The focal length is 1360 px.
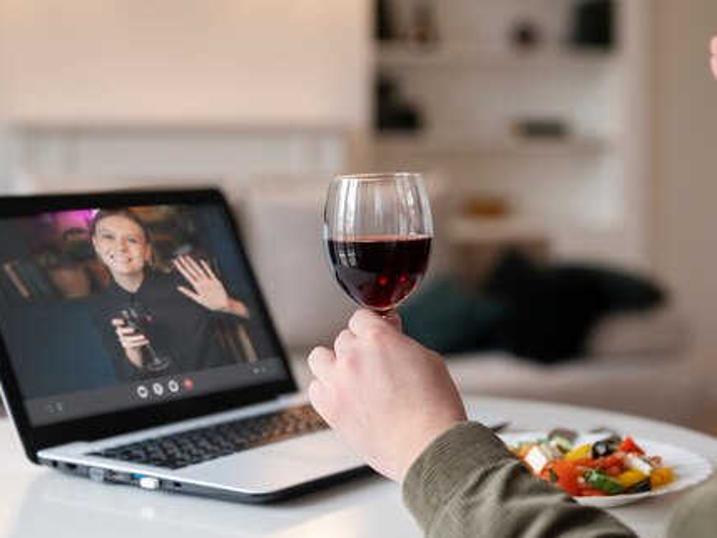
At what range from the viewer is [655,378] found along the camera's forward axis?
141 inches

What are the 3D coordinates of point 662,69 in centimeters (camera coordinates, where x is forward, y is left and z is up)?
(538, -122, 80)

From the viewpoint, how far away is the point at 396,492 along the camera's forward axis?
50.4 inches

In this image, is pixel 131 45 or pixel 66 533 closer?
pixel 66 533

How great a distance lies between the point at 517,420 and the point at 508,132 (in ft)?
13.1

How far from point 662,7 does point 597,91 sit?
17.0 inches

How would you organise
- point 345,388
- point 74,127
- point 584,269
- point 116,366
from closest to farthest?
point 345,388, point 116,366, point 584,269, point 74,127

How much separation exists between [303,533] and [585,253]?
434cm

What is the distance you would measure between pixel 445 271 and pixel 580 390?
0.61 meters

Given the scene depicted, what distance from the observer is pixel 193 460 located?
1316 mm

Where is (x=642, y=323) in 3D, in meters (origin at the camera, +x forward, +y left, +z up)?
(3.61, -0.76, -0.15)

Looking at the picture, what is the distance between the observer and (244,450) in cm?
136

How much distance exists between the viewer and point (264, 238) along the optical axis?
146 inches

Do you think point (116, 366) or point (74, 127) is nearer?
point (116, 366)

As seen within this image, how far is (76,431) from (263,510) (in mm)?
284

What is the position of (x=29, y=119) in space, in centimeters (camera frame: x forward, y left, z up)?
(490, 118, 54)

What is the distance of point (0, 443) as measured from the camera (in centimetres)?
152

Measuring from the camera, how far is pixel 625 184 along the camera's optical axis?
535cm

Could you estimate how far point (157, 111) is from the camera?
506 cm

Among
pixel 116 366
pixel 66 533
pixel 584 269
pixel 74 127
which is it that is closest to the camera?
pixel 66 533

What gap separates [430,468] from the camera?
34.5 inches

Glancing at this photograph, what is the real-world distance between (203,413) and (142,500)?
0.86ft
